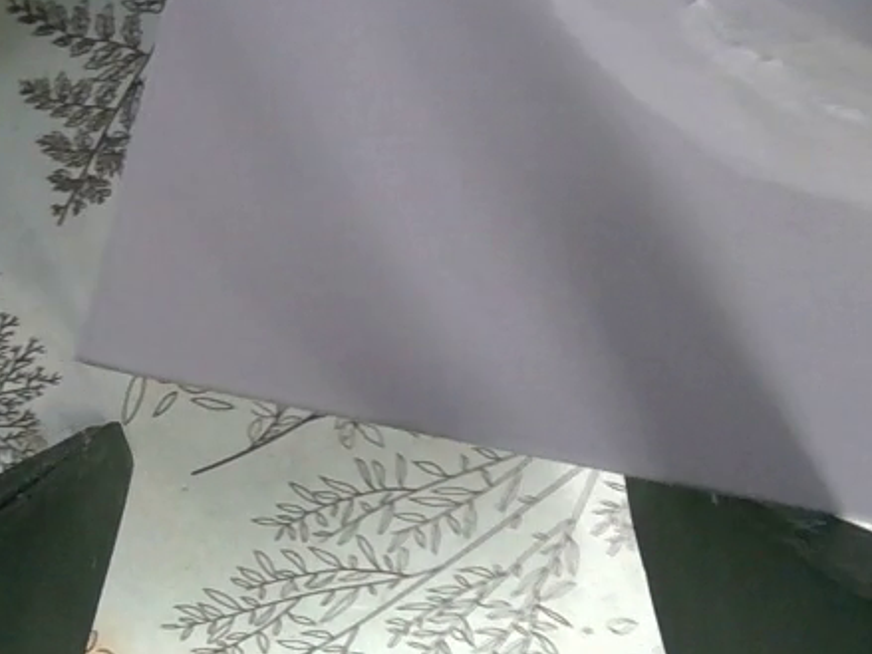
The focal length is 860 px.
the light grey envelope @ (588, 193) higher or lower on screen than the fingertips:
Higher
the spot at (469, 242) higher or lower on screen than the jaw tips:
Higher
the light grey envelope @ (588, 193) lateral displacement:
Right 3 centimeters
